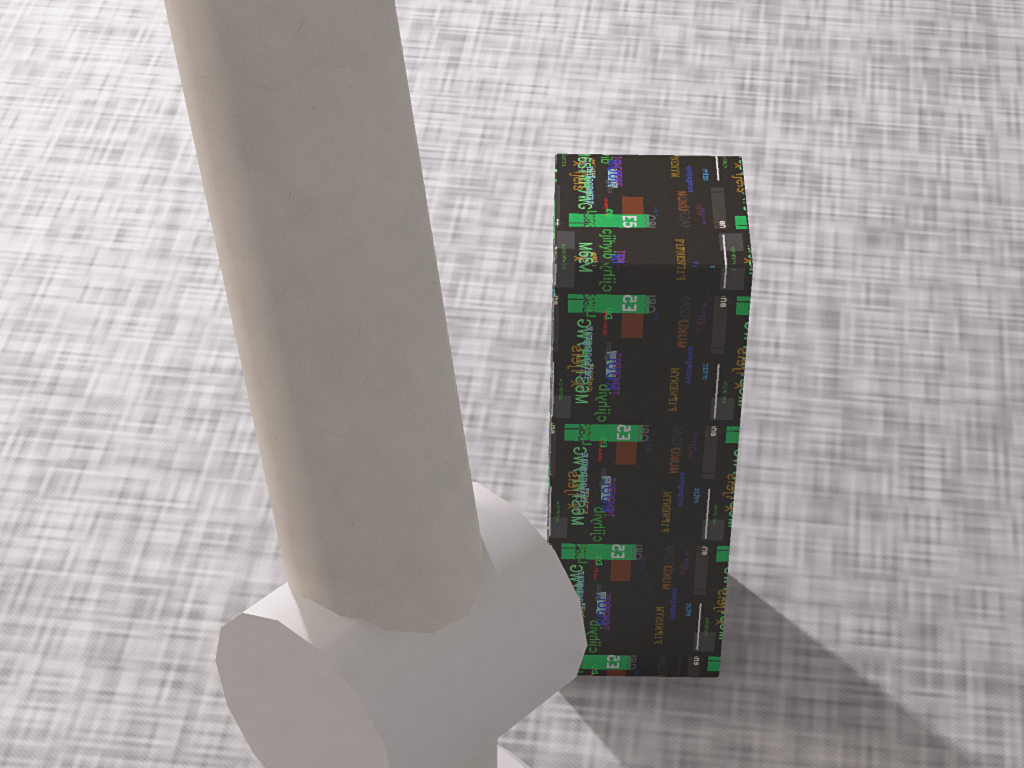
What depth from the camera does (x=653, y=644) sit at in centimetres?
103.2

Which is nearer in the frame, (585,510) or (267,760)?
(267,760)

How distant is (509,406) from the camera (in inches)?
46.55

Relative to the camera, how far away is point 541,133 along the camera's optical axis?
1364 mm

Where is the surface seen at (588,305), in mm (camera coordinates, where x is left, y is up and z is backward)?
(-28, 29, -924)

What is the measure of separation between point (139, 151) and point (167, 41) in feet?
0.371

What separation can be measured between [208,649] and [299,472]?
273 millimetres

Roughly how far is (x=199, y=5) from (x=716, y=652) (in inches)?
16.58

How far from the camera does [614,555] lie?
3.286 feet

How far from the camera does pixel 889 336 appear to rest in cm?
122.6

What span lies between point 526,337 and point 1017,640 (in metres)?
0.292

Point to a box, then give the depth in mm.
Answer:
[647,402], 952 mm

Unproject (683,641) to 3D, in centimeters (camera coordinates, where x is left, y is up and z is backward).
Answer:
(-7.0, -10.6, -103.1)

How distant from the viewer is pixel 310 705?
0.838 m

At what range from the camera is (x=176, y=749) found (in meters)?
1.011

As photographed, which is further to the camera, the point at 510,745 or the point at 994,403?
the point at 994,403

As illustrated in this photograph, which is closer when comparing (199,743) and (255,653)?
(255,653)

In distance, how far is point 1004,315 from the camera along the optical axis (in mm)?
1240
